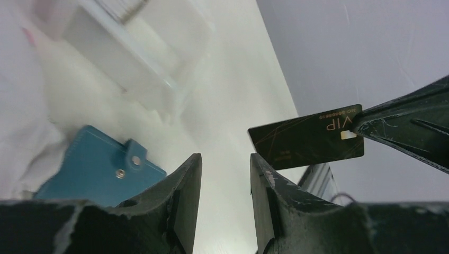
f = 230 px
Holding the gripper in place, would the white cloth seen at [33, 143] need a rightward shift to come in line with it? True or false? True
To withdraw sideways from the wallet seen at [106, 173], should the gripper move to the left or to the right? right
